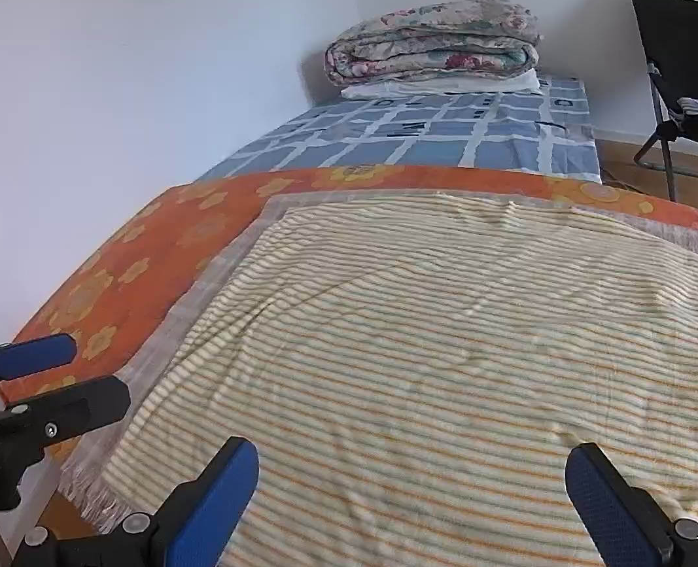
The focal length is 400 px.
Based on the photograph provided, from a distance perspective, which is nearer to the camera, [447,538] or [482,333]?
[447,538]

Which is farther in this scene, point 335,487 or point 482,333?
point 482,333

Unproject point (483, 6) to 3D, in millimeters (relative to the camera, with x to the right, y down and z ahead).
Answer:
(375, -887, 993)

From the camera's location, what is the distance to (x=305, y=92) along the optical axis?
4.710 feet

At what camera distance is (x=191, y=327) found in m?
0.436

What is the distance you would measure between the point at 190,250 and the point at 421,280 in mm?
408

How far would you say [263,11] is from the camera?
116.7cm

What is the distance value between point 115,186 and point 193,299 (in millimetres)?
614

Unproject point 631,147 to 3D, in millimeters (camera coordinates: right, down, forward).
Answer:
(1191, -640, 1367)

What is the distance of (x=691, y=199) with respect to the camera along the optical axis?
3.324 ft

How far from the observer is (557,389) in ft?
0.881

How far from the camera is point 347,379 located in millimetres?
326

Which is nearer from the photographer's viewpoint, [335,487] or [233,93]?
[335,487]

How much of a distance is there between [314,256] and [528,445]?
32.2 centimetres

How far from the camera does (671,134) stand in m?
0.761

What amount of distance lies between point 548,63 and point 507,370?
5.445 feet

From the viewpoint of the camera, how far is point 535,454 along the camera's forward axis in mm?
234

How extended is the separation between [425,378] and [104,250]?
808mm

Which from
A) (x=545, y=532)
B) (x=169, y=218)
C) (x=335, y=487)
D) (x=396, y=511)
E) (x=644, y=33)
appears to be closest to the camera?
(x=545, y=532)

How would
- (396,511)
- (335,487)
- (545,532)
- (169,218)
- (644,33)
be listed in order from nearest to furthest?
(545,532) < (396,511) < (335,487) < (169,218) < (644,33)

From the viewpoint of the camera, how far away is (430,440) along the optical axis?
0.263 m

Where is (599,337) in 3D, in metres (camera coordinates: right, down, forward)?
(0.212, 0.043, 0.293)

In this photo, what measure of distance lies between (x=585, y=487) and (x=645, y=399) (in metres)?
0.232
